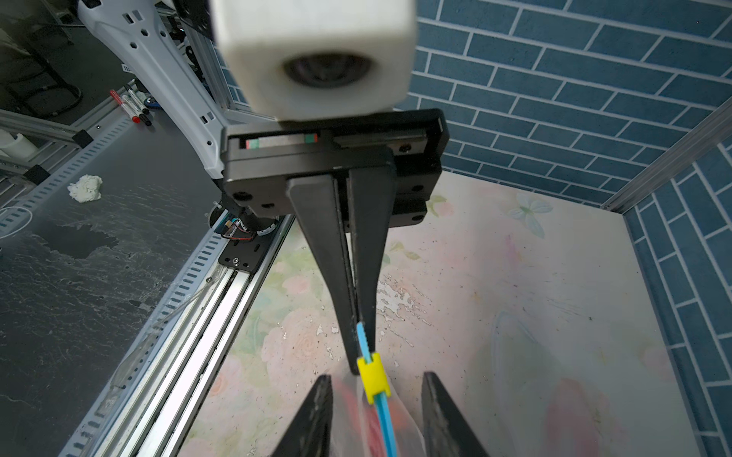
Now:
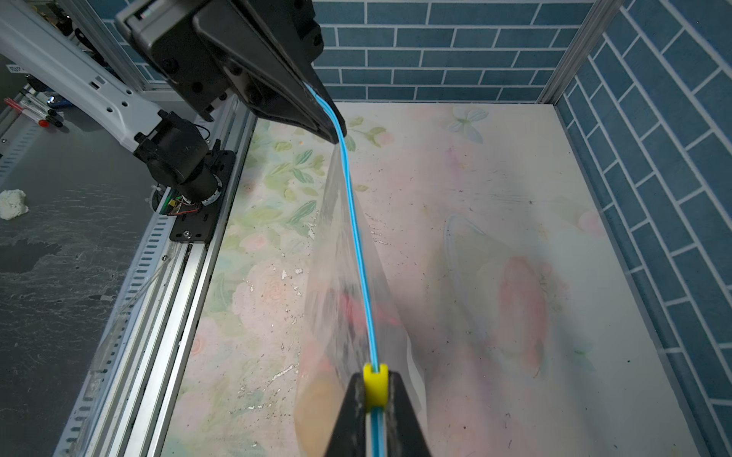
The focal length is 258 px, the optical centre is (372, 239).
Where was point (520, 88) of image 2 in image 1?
[588, 189]
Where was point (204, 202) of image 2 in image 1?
[258, 232]
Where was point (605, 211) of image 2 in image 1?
[673, 350]
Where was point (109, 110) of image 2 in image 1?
[208, 143]
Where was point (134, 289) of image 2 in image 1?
[172, 304]
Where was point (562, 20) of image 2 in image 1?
[650, 140]
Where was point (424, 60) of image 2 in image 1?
[497, 142]
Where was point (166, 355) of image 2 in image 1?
[185, 387]
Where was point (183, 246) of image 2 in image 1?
[228, 271]
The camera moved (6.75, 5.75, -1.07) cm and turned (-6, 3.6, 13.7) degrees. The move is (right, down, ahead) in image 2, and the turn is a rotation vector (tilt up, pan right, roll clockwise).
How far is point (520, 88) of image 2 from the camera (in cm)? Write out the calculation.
Match in image 1: (588, 189)
Lens distortion: small, but non-square pixels can throw off triangulation
Depth by eye ≈ 64.8 cm
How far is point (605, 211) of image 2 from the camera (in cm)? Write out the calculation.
Match in image 1: (673, 350)
Lens distortion: small
Without the rotation = (673, 350) rotated by (6, -3.6, -13.7) degrees = (644, 248)
Disparity in x = 644 - 605 = 39 px
Pixels from centre = 644 - 372 = 272 px
Depth = (focal length · move right - pixels from centre · move ahead) / disparity = (258 · 6.75 - 272 · (-1.07)) / 39 = (1741.5 - (-291.04)) / 39 = 2032.54 / 39 = 52.1 cm
